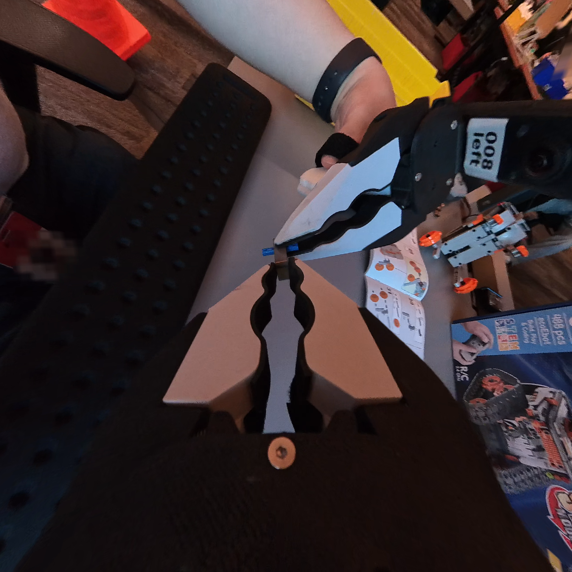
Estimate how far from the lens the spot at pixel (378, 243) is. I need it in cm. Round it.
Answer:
19cm
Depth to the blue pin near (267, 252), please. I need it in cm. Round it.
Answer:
16cm
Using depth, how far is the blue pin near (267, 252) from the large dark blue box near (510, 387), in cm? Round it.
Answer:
39cm
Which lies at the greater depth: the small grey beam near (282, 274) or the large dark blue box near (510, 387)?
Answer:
The large dark blue box
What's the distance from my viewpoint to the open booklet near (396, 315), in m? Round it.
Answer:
0.36m
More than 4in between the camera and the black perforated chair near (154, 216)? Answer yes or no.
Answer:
Yes
